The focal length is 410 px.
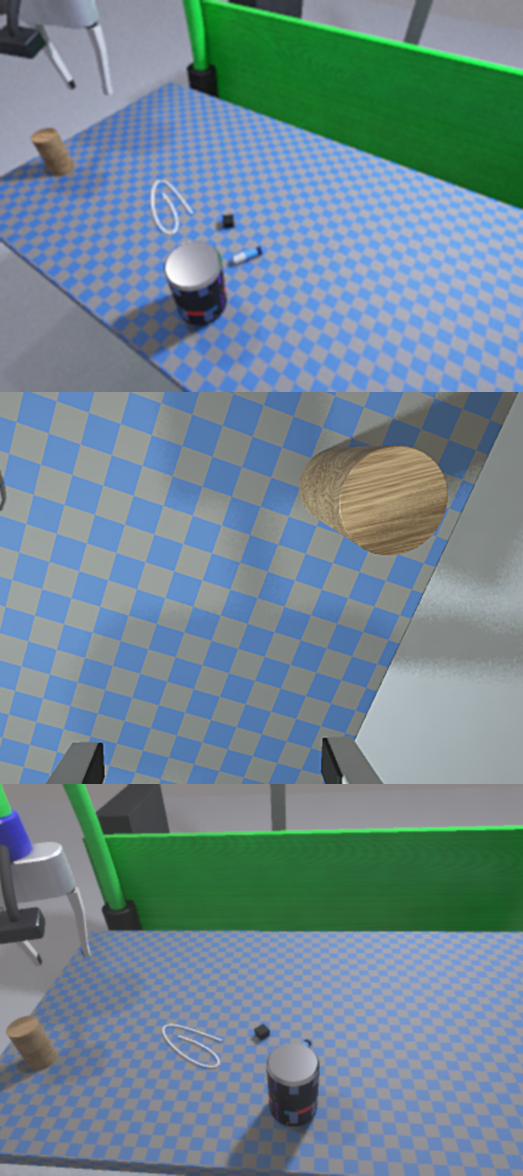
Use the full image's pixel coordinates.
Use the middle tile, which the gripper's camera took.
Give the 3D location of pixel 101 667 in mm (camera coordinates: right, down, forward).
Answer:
(-113, 55, 291)

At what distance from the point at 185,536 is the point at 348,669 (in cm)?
15.2

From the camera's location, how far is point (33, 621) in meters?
0.275

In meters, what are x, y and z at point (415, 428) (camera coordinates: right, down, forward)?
(0.097, -0.102, 0.263)

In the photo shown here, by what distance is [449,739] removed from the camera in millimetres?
1414

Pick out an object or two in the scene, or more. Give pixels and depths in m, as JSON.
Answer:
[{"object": "cylinder", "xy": [376, 496], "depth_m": 0.185}]

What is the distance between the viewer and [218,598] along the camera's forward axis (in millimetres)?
285

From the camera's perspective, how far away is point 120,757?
12.45 inches

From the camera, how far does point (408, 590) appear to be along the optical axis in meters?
0.299

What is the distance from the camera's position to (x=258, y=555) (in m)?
0.278

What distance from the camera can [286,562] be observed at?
282mm

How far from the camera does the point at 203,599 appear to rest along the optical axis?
0.930ft

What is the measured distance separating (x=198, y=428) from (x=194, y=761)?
0.793 ft
